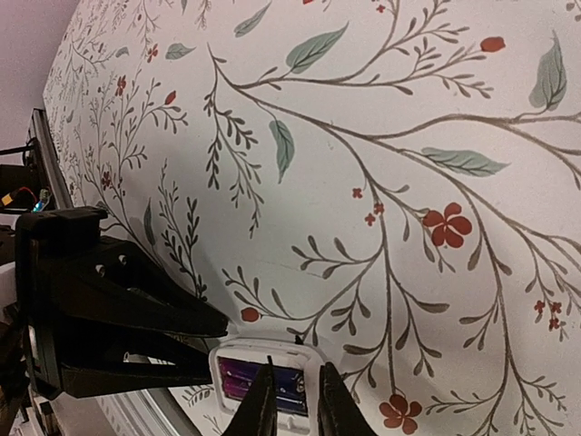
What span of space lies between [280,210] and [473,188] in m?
0.075

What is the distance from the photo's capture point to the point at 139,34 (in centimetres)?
20.1

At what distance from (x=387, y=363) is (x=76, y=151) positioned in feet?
1.054

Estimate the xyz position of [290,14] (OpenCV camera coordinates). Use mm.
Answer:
(-1, -94, 125)

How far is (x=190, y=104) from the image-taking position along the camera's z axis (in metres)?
0.159

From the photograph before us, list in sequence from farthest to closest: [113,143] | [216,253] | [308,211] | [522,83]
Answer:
[113,143]
[216,253]
[308,211]
[522,83]

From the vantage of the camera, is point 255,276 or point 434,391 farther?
point 255,276

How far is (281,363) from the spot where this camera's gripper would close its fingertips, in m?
0.015

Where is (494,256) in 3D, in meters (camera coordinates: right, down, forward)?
(0.065, 0.013, 0.084)

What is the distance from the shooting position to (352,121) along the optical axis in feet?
0.361

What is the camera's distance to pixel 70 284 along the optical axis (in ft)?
0.341

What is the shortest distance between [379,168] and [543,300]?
0.239 feet

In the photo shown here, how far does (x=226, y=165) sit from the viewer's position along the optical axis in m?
0.143

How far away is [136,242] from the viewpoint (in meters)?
0.186

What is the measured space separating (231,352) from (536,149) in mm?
137

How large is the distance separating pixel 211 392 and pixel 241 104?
6.04 inches

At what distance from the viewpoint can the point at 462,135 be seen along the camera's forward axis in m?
0.089

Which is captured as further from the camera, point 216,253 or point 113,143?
point 113,143

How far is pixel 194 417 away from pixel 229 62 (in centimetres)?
20.8

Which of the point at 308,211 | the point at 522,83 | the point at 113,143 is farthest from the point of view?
the point at 113,143

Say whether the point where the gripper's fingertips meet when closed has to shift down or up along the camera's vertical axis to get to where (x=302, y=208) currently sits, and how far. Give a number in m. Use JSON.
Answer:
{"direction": "up", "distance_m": 0.055}

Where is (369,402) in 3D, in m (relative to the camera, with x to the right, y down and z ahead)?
(0.030, 0.074, 0.105)

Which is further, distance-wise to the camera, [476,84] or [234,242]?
[234,242]

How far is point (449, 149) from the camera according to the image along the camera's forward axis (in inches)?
3.62

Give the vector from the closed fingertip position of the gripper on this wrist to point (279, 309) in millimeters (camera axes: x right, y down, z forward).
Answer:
(-7, -13, 34)

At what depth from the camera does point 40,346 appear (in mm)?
105

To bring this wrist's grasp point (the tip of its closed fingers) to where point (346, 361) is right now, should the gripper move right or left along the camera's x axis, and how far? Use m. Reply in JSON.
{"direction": "right", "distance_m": 0.020}
